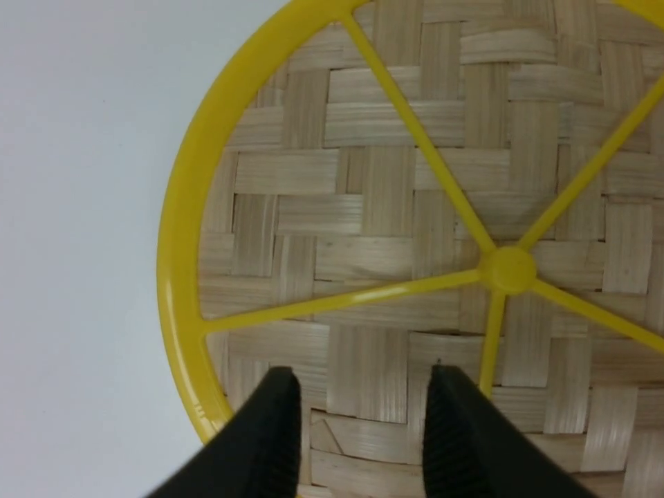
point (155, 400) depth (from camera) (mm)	226
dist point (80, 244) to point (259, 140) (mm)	79
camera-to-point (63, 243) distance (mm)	232
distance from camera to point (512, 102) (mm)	194
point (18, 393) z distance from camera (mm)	230
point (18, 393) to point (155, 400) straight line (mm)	50
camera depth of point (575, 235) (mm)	188
